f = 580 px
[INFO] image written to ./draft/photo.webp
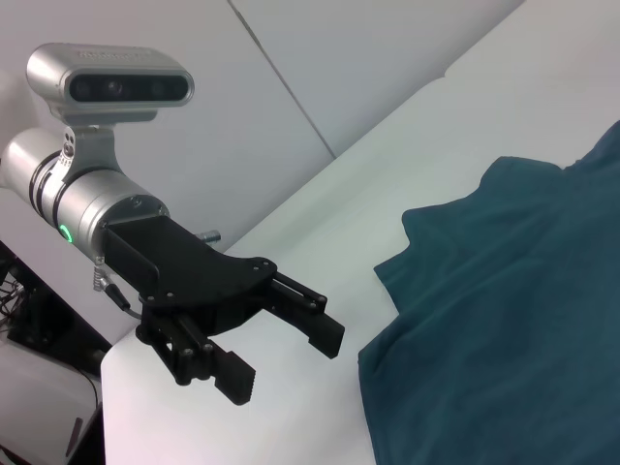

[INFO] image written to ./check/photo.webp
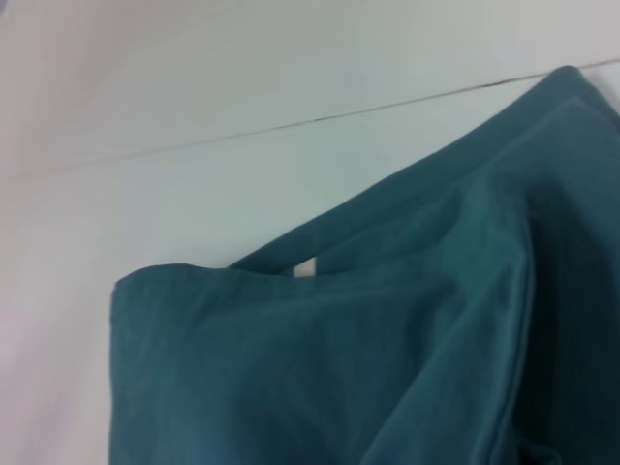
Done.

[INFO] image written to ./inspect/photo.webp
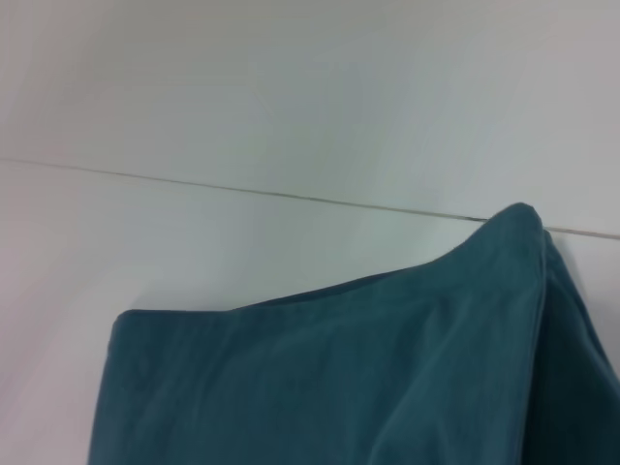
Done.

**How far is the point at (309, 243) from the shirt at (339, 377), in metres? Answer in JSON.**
{"result_m": 0.096}

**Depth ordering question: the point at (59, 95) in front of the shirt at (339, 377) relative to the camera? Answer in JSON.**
{"result": false}

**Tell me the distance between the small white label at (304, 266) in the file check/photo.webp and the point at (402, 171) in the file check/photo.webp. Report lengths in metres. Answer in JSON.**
{"result_m": 0.073}

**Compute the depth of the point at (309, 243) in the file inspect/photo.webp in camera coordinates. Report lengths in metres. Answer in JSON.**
{"result_m": 0.381}

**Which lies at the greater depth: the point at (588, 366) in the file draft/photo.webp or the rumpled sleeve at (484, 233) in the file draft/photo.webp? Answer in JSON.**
{"result": "rumpled sleeve at (484, 233) in the file draft/photo.webp"}

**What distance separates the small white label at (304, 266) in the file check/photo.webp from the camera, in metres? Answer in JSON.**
{"result_m": 0.315}

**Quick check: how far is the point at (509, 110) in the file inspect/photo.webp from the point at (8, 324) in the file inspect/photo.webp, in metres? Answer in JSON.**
{"result_m": 0.375}

